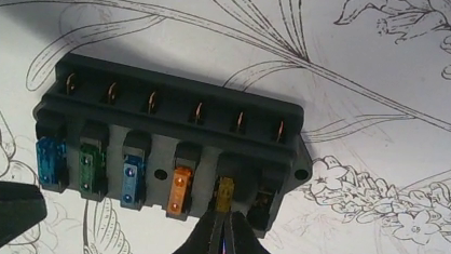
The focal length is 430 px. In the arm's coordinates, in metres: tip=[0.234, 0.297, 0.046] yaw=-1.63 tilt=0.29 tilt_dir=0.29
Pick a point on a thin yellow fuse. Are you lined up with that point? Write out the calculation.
Thin yellow fuse: pixel (227, 185)
Spot straight below the gripper: (216, 199)
Offset right in the picture ≈ 0.004 m
Offset up in the picture ≈ 0.009 m
Picture right, in the arm's axes = (cos(yaw), sin(yaw)) = (cos(-1.63), sin(-1.63)) = (-0.059, -0.998)
Picture up, in the arm's axes = (-sin(yaw), cos(yaw)) = (0.998, -0.059)
Move = offset right × picture right + offset up × picture up = 0.004 × (-0.059, -0.998) + 0.009 × (0.998, -0.059) = (0.009, -0.005) m
Target = tip + move = (0.234, 0.297) + (0.009, -0.005) = (0.243, 0.292) m
Length of the move = √(0.009² + (-0.005)²) = 0.010 m
Lined up (within 0.02 m)? 0.010 < 0.02, so yes
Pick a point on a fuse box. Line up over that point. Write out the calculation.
Fuse box: pixel (135, 136)
Spot straight below the gripper: (216, 199)
Offset right in the picture ≈ -0.028 m
Offset up in the picture ≈ 0.026 m
Picture right, in the arm's axes = (cos(yaw), sin(yaw)) = (cos(-1.63), sin(-1.63)) = (-0.059, -0.998)
Picture up, in the arm's axes = (-sin(yaw), cos(yaw)) = (0.998, -0.059)
Move = offset right × picture right + offset up × picture up = -0.028 × (-0.059, -0.998) + 0.026 × (0.998, -0.059) = (0.028, 0.026) m
Target = tip + move = (0.234, 0.297) + (0.028, 0.026) = (0.262, 0.323) m
Length of the move = √(0.028² + 0.026²) = 0.038 m
Lined up to begin with (within 0.02 m)? 0.038 ≥ 0.02, so no
